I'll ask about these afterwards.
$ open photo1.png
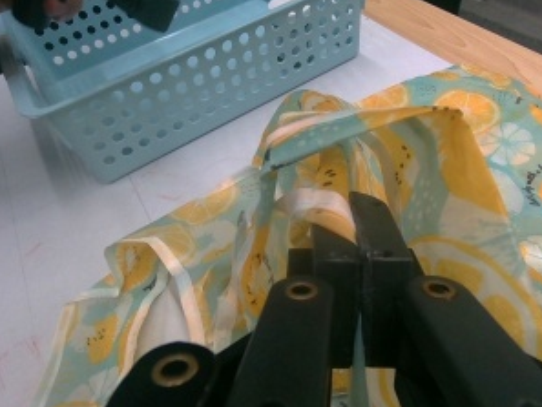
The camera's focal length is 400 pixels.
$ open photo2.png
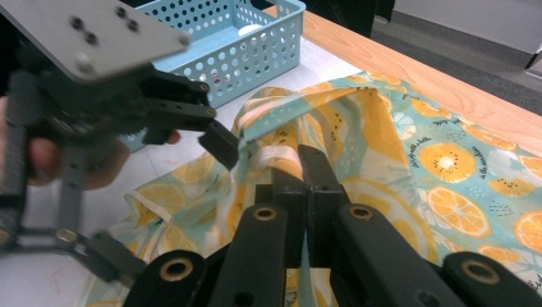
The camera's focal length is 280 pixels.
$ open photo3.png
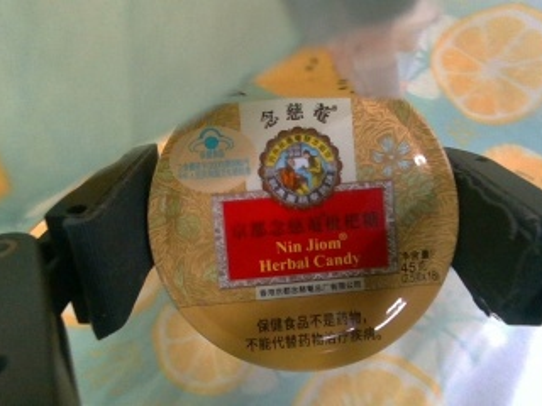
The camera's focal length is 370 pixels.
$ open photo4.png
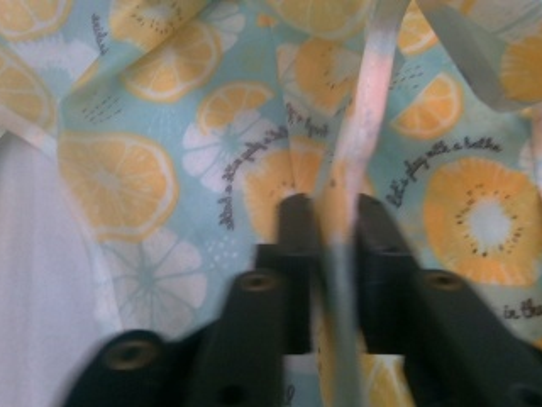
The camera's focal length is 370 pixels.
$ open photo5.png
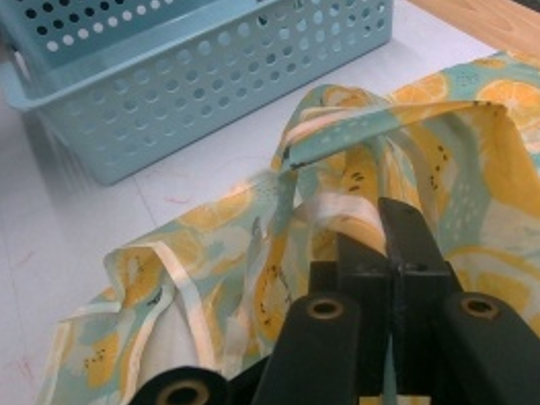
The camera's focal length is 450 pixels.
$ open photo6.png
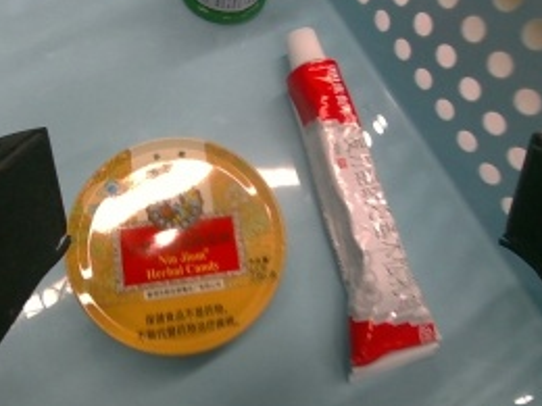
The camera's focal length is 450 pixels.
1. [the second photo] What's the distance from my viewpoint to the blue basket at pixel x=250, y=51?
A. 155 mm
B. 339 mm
B
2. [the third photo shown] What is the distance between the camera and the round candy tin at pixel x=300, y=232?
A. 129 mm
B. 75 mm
B
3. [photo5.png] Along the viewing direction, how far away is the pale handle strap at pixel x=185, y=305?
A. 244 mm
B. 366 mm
A
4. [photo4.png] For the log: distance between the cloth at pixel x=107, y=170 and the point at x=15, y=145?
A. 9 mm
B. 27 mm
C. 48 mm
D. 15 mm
C
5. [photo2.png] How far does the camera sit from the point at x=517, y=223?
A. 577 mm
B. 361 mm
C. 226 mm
C
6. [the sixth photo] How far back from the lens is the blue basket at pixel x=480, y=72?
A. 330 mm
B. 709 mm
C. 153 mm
C
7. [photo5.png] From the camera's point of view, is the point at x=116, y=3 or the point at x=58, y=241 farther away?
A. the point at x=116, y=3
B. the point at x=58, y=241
A
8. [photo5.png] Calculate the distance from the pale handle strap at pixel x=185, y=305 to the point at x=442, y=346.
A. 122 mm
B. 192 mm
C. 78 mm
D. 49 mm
B
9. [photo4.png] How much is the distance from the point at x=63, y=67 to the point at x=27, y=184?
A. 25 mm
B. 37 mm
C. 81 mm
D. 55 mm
D
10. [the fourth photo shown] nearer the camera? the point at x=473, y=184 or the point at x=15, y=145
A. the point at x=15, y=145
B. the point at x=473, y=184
B
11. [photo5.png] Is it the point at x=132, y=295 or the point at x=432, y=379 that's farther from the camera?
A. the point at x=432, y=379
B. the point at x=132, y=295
B
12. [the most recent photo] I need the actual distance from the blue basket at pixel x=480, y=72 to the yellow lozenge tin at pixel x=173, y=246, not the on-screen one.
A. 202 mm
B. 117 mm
B
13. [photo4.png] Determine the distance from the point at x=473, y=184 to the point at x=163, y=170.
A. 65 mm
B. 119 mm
B
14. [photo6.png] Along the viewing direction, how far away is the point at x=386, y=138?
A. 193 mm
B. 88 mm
A
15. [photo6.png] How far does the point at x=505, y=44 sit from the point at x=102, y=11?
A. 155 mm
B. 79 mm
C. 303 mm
A
